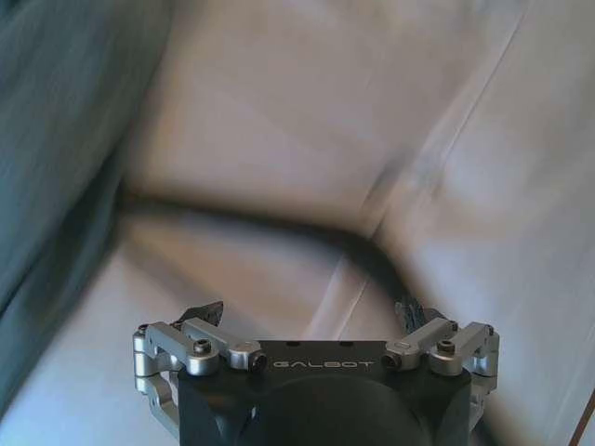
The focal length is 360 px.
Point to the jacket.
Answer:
(55, 140)

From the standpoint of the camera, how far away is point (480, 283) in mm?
284

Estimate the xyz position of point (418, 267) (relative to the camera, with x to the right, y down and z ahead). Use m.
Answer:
(0.098, 0.033, 0.282)

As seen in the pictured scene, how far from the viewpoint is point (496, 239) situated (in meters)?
0.284

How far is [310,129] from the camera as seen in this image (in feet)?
0.954

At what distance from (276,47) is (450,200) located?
18.5 cm

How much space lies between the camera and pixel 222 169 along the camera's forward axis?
293 mm

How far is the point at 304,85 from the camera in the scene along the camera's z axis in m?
0.292

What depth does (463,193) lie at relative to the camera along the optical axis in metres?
0.284

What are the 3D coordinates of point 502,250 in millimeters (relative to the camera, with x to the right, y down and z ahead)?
(165, 20, 284)

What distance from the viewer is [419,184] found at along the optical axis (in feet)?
0.936

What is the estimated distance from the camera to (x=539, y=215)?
0.286m

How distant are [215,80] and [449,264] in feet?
0.782

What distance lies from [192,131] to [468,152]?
22.0cm

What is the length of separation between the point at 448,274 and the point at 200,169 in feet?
0.701
